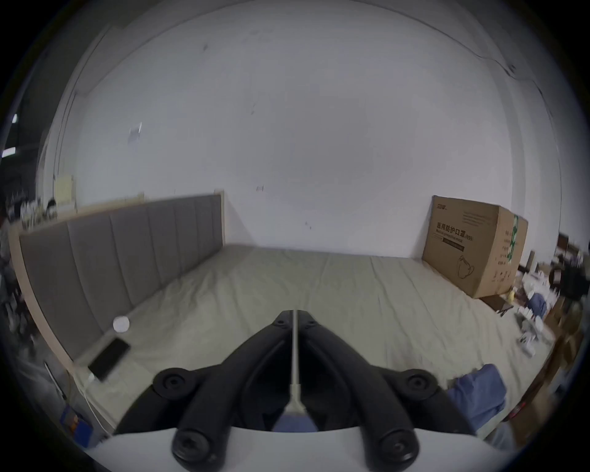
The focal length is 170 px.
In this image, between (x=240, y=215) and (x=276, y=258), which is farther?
(x=240, y=215)

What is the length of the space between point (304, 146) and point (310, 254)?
69.4 cm

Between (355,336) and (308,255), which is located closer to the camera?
(355,336)

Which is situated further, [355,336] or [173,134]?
[173,134]

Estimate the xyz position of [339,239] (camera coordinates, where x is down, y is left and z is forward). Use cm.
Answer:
(1.9, -29.7, 115.9)

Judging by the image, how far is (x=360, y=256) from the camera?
44.04 inches

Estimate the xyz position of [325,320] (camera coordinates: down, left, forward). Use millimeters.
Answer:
(266, -95, 505)

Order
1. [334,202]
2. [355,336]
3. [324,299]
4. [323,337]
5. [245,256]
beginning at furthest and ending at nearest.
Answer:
1. [334,202]
2. [245,256]
3. [324,299]
4. [355,336]
5. [323,337]

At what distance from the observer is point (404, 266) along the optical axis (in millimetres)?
976

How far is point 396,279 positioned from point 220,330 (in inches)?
32.58

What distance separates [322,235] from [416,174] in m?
0.827

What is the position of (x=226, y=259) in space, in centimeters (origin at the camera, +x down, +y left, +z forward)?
(12.7, 38.5, 91.9)

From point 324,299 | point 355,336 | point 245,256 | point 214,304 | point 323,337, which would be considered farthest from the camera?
point 245,256

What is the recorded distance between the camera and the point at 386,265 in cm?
97.9

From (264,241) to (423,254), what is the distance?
1225 mm

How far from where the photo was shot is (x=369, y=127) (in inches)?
37.47

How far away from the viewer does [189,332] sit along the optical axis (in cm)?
38.6

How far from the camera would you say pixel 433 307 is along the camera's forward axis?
1.769ft

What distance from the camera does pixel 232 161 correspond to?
1.070 metres

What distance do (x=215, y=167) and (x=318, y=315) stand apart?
44.17 inches

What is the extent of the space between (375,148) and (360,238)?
628mm

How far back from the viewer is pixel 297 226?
1.158 m

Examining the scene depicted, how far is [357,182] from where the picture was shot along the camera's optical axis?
1.056 meters
